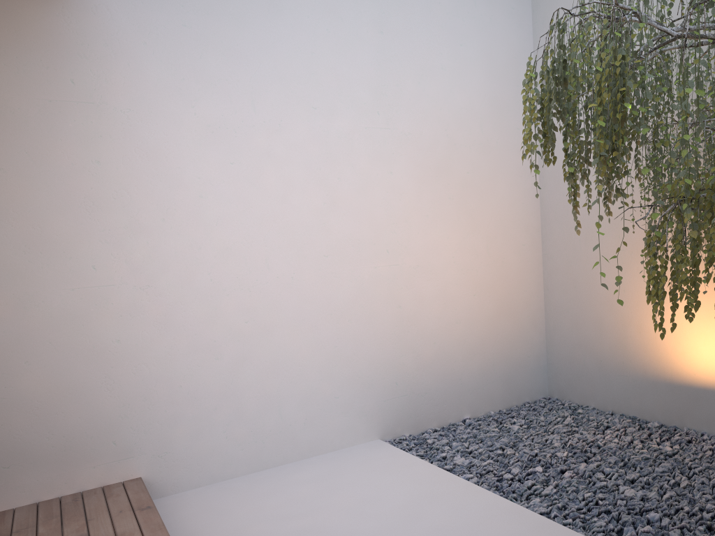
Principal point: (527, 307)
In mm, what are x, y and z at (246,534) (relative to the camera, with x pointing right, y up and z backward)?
(-1201, -999, -2588)

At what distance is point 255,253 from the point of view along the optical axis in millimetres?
3313

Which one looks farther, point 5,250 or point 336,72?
point 336,72

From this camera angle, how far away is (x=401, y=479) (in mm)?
3119

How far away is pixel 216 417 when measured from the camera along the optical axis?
10.6 ft

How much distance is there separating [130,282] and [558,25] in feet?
7.93

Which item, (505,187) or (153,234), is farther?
(505,187)

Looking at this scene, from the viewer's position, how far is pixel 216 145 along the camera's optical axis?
125 inches

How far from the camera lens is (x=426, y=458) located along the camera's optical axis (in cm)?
351

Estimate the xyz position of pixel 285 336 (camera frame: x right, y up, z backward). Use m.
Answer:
(-1.38, -0.17, -3.44)

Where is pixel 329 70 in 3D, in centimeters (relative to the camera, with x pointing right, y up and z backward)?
(-119, 143, -353)

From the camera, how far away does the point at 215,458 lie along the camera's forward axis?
127 inches

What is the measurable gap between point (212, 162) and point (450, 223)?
1514 mm

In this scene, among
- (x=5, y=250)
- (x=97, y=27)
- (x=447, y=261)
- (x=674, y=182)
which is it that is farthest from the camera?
(x=447, y=261)

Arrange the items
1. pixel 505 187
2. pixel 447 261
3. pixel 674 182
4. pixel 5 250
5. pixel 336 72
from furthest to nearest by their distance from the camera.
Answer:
pixel 505 187
pixel 447 261
pixel 336 72
pixel 5 250
pixel 674 182

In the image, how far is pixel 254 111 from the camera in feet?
10.7

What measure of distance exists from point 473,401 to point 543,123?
253 centimetres

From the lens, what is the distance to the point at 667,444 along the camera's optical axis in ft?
11.3

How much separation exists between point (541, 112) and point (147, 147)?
210cm

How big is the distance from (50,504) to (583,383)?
3.16 metres

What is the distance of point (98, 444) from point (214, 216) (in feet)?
4.16

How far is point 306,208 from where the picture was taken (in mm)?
3480

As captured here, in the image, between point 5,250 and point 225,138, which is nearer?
point 5,250
